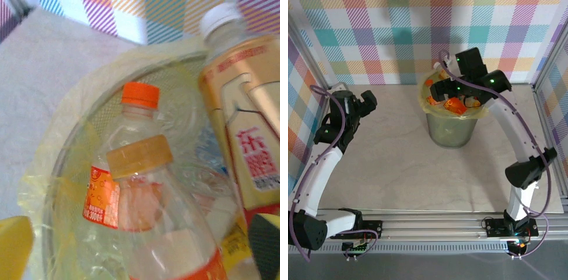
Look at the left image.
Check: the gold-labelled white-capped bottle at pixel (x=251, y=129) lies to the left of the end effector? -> nope
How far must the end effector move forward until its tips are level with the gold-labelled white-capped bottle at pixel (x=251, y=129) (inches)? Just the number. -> 2.3
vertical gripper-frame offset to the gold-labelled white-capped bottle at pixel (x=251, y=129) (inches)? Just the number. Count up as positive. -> 0.7
